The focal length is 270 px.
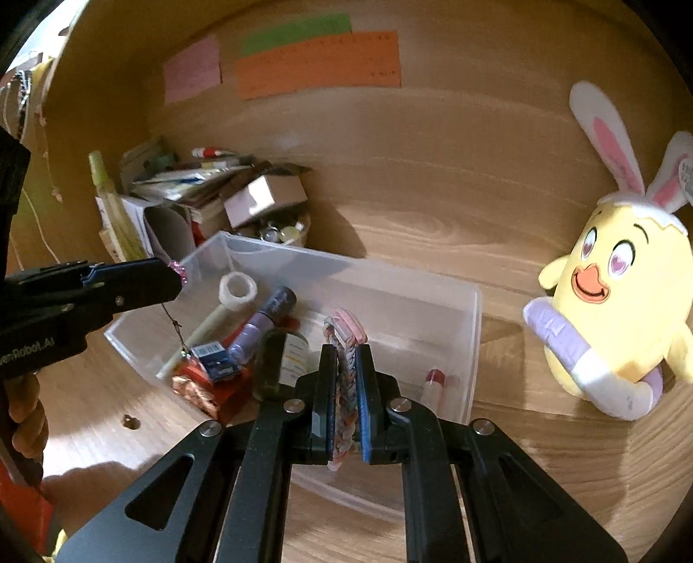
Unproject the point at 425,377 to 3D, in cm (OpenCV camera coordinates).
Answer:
(7.0, 7.5, 20.8)

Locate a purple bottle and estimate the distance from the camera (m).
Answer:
(269, 321), 0.229 m

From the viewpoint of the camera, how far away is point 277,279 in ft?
0.870

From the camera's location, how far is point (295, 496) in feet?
0.461

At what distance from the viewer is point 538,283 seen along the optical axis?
0.256 m

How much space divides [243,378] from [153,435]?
0.111 m

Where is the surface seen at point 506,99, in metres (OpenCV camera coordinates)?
(0.152, -0.173, 0.164)

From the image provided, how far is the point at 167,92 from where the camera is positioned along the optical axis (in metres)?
0.287

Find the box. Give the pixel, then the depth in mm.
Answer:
(347, 260), 213 mm

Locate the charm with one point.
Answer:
[179,271]

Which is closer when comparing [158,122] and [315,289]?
[315,289]

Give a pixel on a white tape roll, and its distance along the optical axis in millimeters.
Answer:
(237, 290), 263 millimeters

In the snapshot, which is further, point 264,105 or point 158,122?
point 158,122

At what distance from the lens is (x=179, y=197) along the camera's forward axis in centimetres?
22.9

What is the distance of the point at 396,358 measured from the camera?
226 millimetres

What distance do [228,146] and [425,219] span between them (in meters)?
0.288

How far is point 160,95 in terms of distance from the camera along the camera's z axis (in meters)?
0.295

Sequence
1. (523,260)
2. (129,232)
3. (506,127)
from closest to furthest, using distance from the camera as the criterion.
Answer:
1. (506,127)
2. (523,260)
3. (129,232)

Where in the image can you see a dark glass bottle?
(282, 364)

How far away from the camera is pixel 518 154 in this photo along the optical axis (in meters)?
0.192

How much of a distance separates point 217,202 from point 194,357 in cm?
18.7

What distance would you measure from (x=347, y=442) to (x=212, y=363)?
133mm
